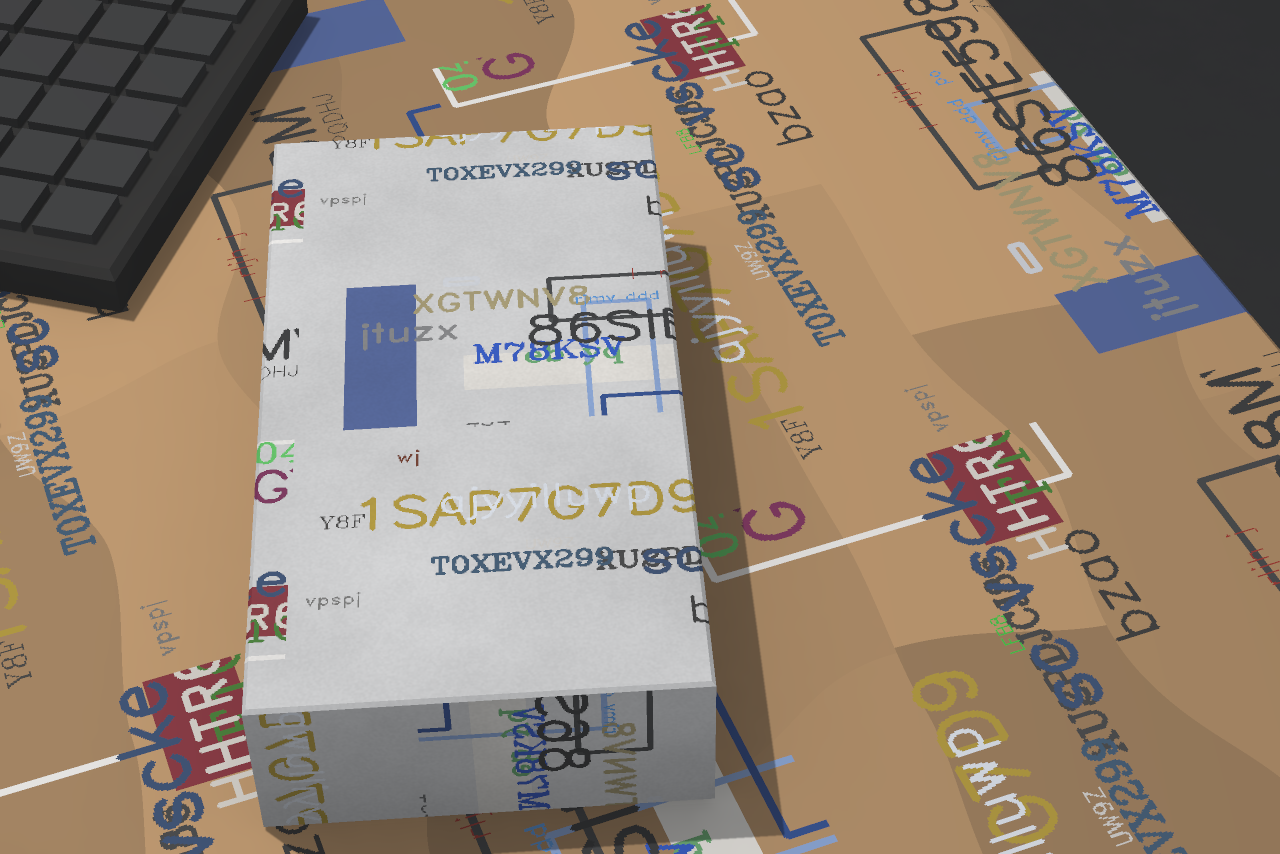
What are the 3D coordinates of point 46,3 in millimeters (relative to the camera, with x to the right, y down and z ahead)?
(-162, -116, 684)

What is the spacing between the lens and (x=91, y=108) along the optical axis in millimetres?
650

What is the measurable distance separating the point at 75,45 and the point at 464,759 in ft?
0.895

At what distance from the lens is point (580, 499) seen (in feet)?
1.705

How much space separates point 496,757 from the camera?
495mm

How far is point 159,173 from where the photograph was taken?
0.635 m

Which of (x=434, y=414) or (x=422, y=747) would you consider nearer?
(x=422, y=747)

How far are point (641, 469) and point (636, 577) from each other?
0.100 ft

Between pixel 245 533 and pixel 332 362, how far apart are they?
0.152 ft

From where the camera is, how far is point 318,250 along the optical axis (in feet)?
1.893

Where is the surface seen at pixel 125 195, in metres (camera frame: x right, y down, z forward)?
(-0.129, -0.058, 0.629)

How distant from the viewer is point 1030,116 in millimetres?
670

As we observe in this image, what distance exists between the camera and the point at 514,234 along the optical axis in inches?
22.85

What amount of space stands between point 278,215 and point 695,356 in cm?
10.5

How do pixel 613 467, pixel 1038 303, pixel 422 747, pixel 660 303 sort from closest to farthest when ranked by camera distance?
pixel 422 747, pixel 613 467, pixel 660 303, pixel 1038 303

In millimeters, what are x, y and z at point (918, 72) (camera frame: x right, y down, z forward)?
(76, -97, 684)

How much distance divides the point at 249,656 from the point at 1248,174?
1.593 m

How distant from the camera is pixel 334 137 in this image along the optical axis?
0.667 metres

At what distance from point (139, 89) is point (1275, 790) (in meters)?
0.339

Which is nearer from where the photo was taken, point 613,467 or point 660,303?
point 613,467

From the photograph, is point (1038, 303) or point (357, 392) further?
point (1038, 303)

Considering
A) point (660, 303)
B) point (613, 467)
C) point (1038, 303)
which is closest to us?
point (613, 467)

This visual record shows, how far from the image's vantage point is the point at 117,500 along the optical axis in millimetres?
573
